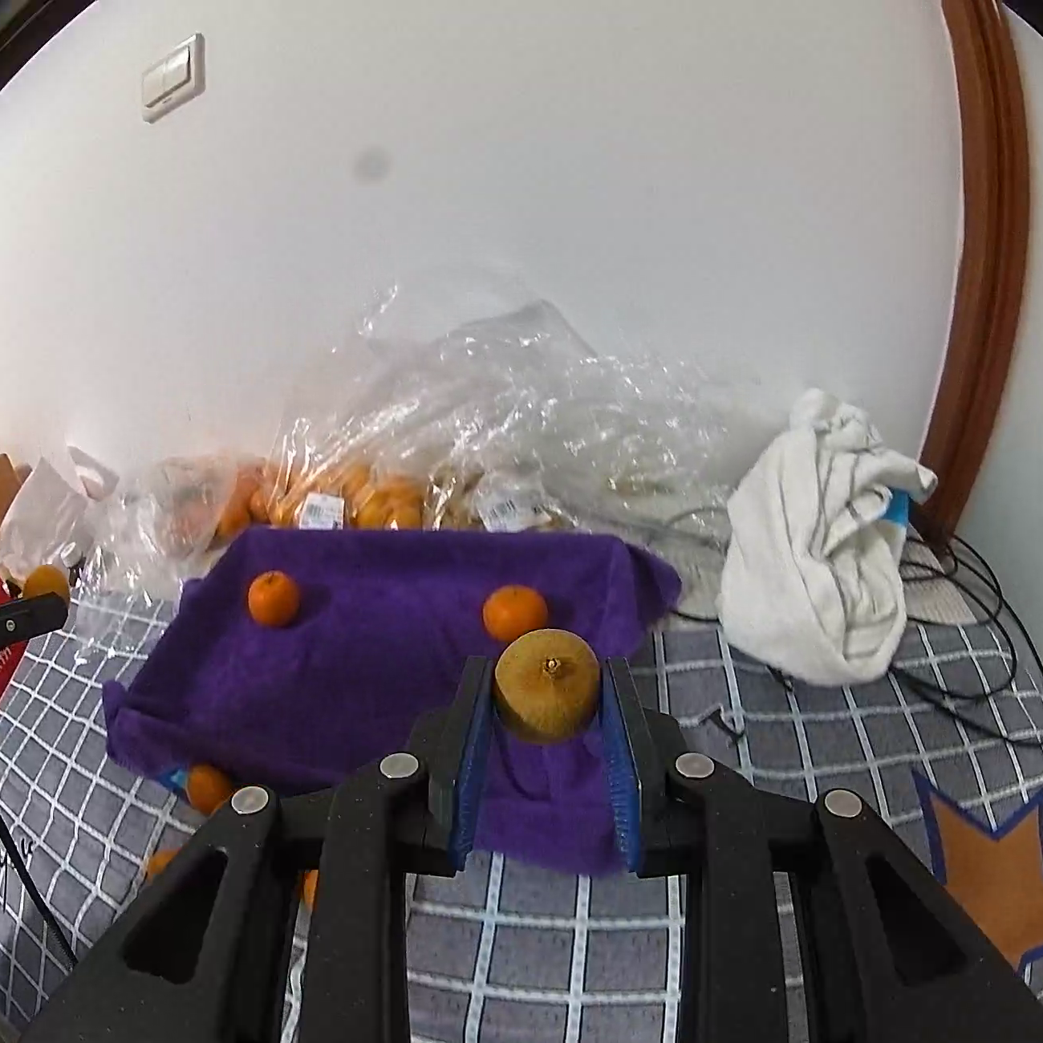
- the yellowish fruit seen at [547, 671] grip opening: 0.023 m
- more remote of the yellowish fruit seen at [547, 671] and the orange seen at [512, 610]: The orange
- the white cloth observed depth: 0.256 m
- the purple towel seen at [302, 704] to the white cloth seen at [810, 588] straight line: 0.319 m
